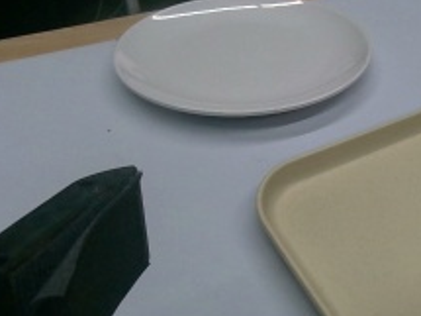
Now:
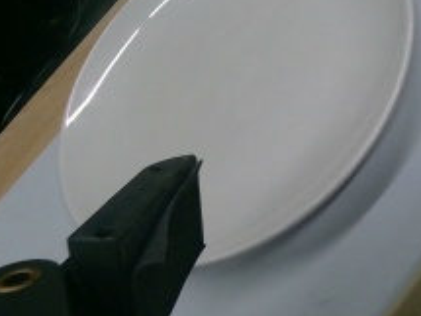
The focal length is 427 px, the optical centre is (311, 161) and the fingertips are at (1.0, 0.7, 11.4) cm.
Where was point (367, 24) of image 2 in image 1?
[338, 60]
